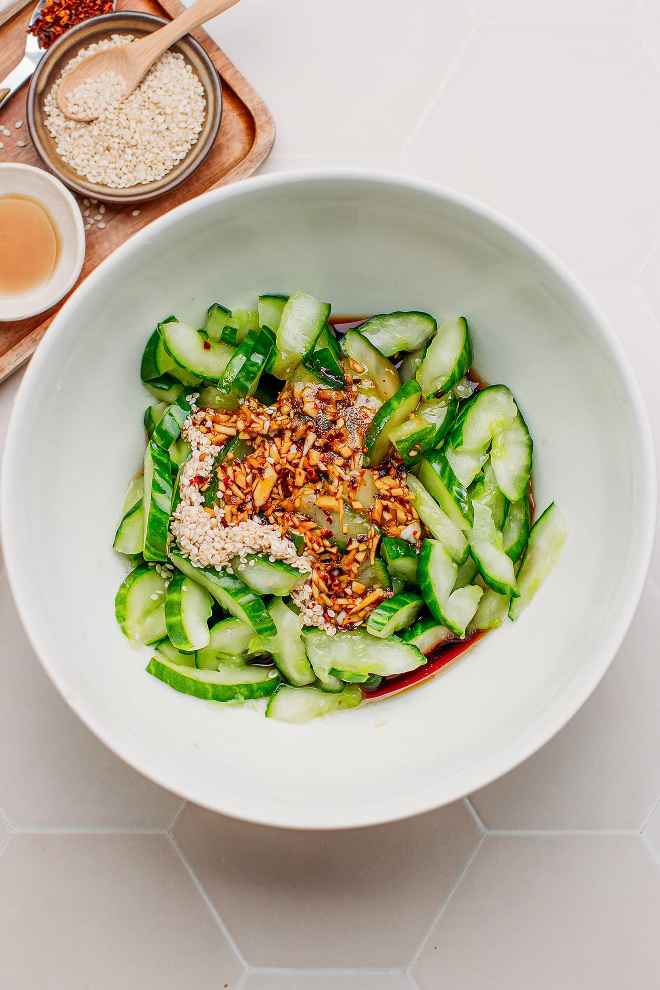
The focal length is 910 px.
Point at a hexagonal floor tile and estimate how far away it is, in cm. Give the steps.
Pixel: (328, 885)
Endpoints: (204, 885), (453, 882)
Size in the image = sqrt((453 - 204)**2 + (885 - 882)**2) = 249 px
Actual size ~ 12.1 cm
Depth = focal length * actual size / size in the image = 910 * 12.1 / 249 = 44.2 cm
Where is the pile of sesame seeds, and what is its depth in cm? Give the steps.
Pixel: (131, 122)
Endpoints: (57, 150), (202, 94)
Size in the image = sqrt((202 - 57)**2 + (150 - 94)**2) = 155 px
Actual size ~ 7.3 cm
Depth = focal length * actual size / size in the image = 910 * 7.3 / 155 = 42.9 cm
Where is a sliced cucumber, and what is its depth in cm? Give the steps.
Pixel: (215, 680)
Endpoints: (147, 672), (275, 687)
Size in the image = sqrt((275 - 147)**2 + (687 - 672)**2) = 129 px
Actual size ~ 5.3 cm
Depth = focal length * actual size / size in the image = 910 * 5.3 / 129 = 37.4 cm
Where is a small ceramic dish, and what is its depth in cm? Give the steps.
Pixel: (98, 35)
Endpoints: (35, 70), (213, 141)
Size in the image = sqrt((213 - 35)**2 + (141 - 70)**2) = 192 px
Actual size ~ 9.0 cm
Depth = focal length * actual size / size in the image = 910 * 9.0 / 192 = 42.7 cm
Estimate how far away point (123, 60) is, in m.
0.429
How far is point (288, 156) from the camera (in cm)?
43.9
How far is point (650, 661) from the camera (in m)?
0.438
